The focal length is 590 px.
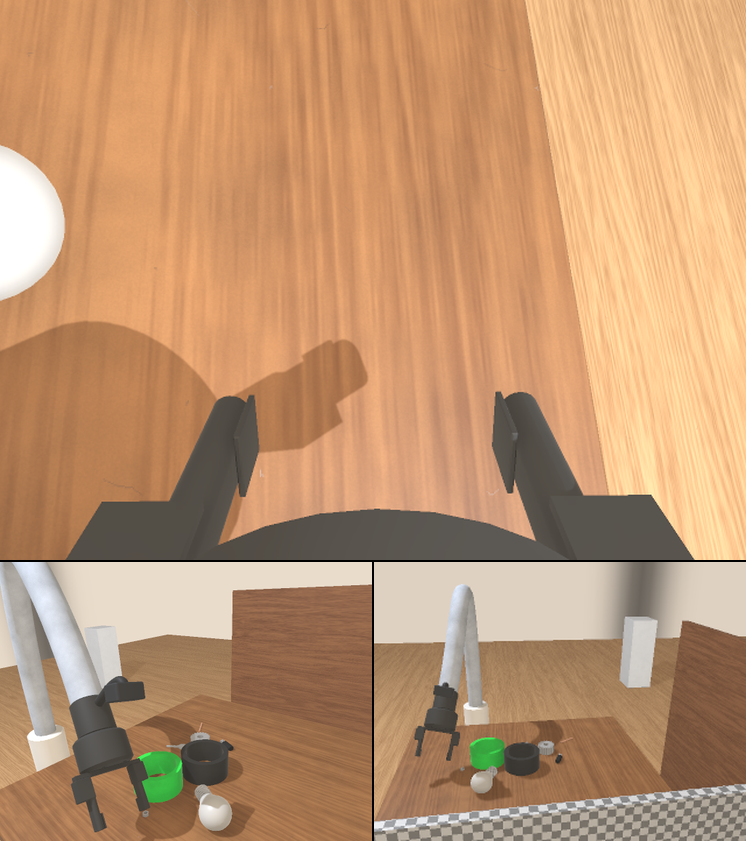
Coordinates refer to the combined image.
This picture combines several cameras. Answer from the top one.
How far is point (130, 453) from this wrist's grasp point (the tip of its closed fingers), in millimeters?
95

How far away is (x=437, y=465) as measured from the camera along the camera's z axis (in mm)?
221

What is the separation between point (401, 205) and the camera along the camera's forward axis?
252 millimetres

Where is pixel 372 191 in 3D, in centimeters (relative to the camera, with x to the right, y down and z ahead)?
(0.0, -3.8, 25.1)

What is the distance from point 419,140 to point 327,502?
0.157m

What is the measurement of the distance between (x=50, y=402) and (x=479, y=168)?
0.640 ft

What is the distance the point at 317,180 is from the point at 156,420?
0.112 meters

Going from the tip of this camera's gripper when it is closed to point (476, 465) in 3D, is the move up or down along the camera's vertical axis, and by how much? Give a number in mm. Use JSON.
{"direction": "down", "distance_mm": 33}

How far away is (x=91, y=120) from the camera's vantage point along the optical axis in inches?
9.16

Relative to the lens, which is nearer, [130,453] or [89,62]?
[130,453]

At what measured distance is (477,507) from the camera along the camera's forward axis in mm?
219

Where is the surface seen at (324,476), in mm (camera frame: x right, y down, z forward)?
(-17, 70, 210)

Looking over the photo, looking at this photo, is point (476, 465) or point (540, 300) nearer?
point (476, 465)

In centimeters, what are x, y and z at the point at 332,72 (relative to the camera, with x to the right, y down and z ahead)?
(-1.8, -9.4, 26.6)

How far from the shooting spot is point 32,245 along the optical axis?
17.8cm

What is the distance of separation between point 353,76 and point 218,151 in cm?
7.3

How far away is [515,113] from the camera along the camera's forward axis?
0.282 meters

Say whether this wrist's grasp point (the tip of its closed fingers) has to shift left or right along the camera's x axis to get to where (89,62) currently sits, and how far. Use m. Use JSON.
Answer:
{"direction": "left", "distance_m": 0.117}

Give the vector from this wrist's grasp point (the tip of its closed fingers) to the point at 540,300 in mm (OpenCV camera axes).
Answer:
(71, -29, 96)

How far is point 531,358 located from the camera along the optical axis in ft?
0.798

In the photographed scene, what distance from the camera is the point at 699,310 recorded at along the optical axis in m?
1.041

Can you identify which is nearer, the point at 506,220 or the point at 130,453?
the point at 130,453

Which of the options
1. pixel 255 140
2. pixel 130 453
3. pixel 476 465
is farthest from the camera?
pixel 255 140

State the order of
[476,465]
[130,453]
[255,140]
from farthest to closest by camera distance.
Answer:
[255,140] > [476,465] > [130,453]

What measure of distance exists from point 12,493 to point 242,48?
0.194 metres

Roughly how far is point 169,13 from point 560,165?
36.54 inches

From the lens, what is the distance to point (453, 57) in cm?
28.4
